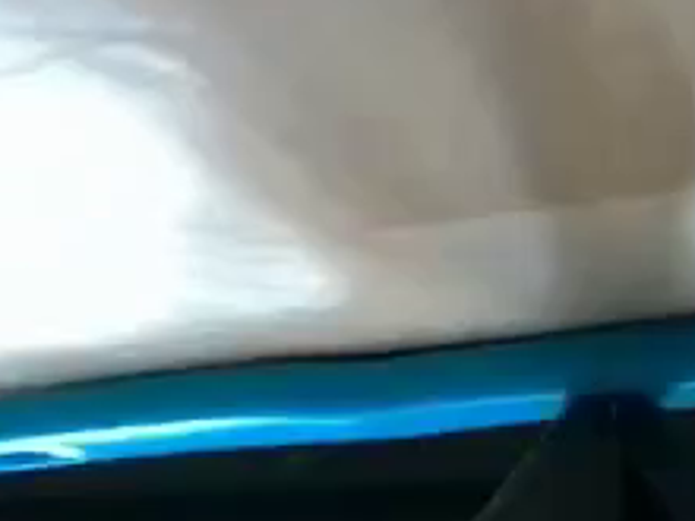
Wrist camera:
Seen from the camera, the point at (x=200, y=415) lies at a depth of 128 millimetres.
Seen from the camera, the point at (x=386, y=408) lies at a depth of 116 millimetres.
Seen from the camera, the point at (x=270, y=377) lies at a depth of 125 millimetres.
Seen from the camera, the point at (x=323, y=509) lies at a depth of 170 millimetres.
